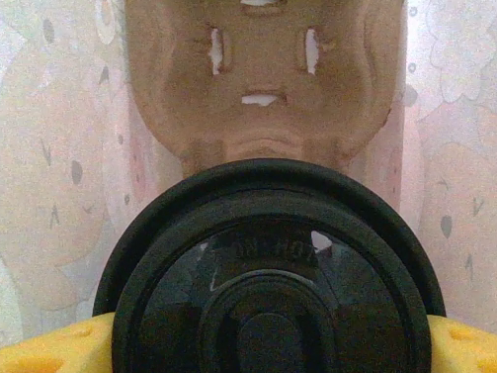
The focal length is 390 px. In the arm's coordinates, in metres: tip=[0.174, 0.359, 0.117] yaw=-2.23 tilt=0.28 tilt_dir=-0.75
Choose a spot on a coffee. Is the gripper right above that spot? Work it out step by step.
Coffee: pixel (270, 313)
Where the gripper would land: (269, 335)
Gap right in the image ≈ 0.000 m
Gap up in the image ≈ 0.013 m
Image right, in the arm's axes = (cos(yaw), sin(yaw)) = (cos(-2.23), sin(-2.23)) = (-0.612, -0.790)
Image up, in the arm's axes = (-sin(yaw), cos(yaw)) = (0.790, -0.612)
Move = gap right × image right + gap up × image up = 0.000 × (-0.612, -0.790) + 0.013 × (0.790, -0.612) = (0.010, -0.008) m
Target = tip + move = (0.174, 0.359) + (0.010, -0.008) = (0.184, 0.351) m
Length of the move = √(0.010² + (-0.008)²) = 0.013 m
Lined up (within 0.02 m)? 0.013 < 0.02, so yes
